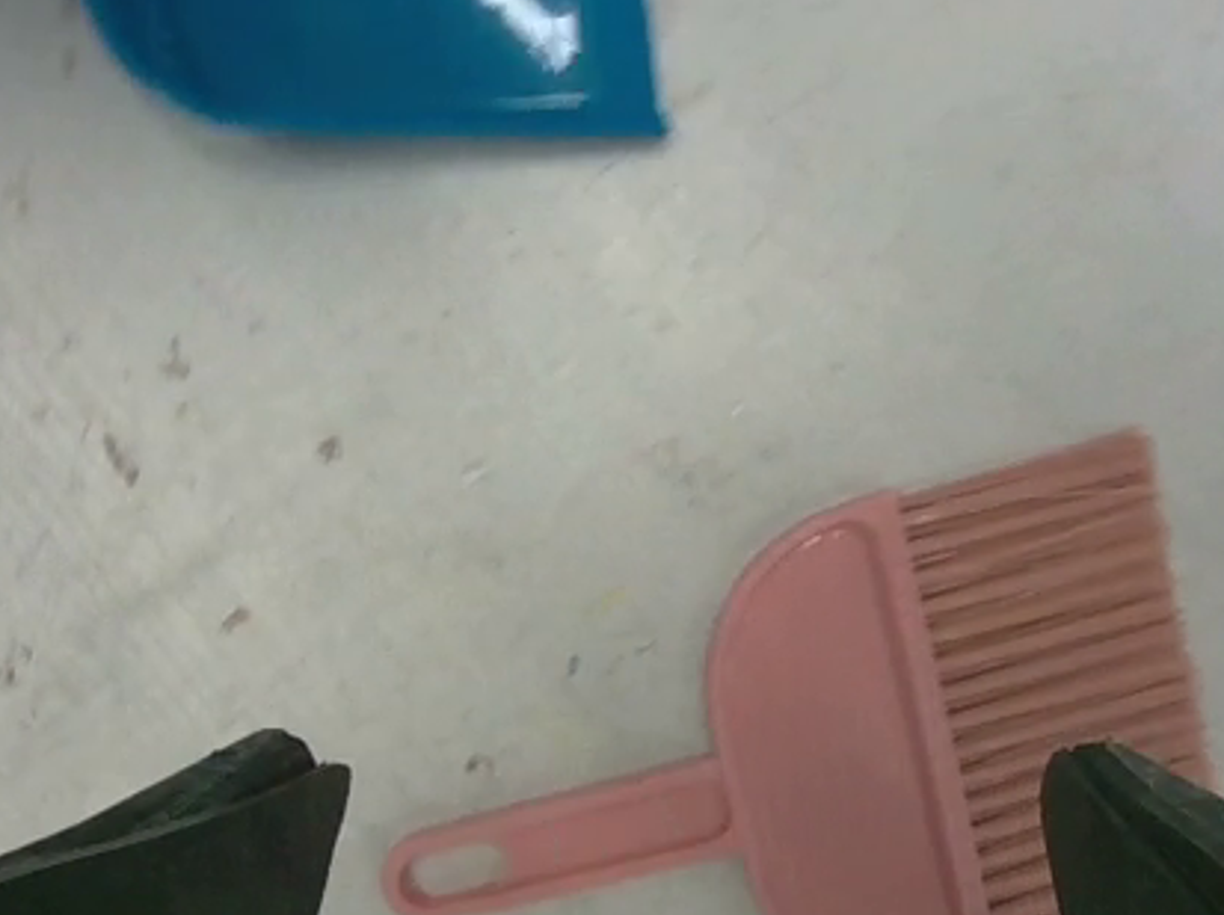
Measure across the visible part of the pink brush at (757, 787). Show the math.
Physical span ~ 19.4 cm
Edges: (386, 880), (1191, 679)
Apparent span = sqrt((1191 - 386)**2 + (880 - 679)**2) = 830 px
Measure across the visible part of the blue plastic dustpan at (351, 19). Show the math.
Physical span ~ 11.0 cm
Edges: (96, 19), (647, 19)
Apparent span = 647 - 96 = 551 px
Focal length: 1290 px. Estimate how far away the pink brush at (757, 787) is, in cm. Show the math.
Depth = focal length * physical span / apparent span = 1290 * 19.4 / 830 = 30.2 cm
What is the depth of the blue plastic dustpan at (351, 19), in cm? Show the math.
Depth = focal length * physical span / apparent span = 1290 * 11.0 / 551 = 25.8 cm
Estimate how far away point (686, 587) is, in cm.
29.3
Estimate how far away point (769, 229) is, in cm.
28.6
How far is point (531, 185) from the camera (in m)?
0.280
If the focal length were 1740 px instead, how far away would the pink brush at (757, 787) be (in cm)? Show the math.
Depth = focal length * physical span / apparent span = 1740 * 19.4 / 830 = 40.7 cm
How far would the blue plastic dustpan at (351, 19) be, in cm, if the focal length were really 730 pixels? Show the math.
Depth = focal length * physical span / apparent span = 730 * 11.0 / 551 = 14.6 cm
